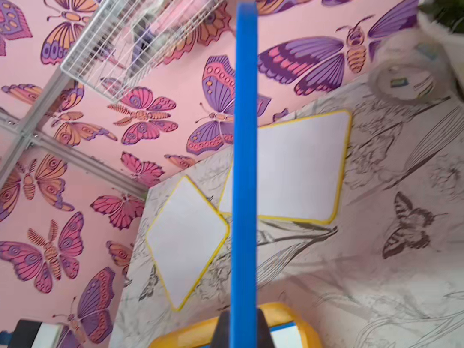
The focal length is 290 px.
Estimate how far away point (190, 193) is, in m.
0.793
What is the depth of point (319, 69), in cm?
57.9
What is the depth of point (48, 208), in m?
0.812
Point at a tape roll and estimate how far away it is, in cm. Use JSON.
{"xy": [419, 56], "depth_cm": 38.6}
